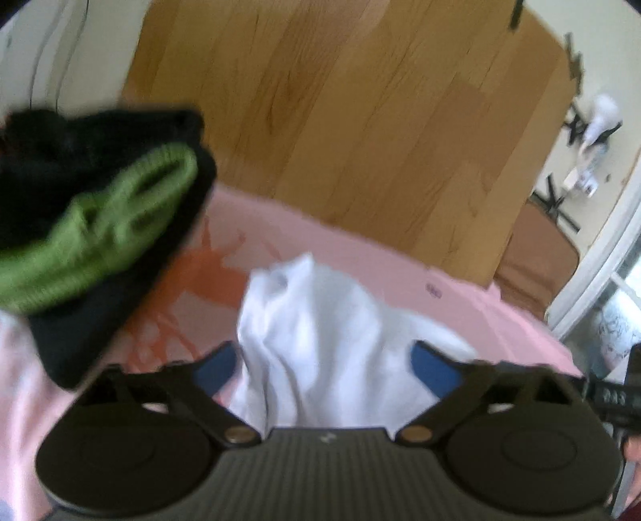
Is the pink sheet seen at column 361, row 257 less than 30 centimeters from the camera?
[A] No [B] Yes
A
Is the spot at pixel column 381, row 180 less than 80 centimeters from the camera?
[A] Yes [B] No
A
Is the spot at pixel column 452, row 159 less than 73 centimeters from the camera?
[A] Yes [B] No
A
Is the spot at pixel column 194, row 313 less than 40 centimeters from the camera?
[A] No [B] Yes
B
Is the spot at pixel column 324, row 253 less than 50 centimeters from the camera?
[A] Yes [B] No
A
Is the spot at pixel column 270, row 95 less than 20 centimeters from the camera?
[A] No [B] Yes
A
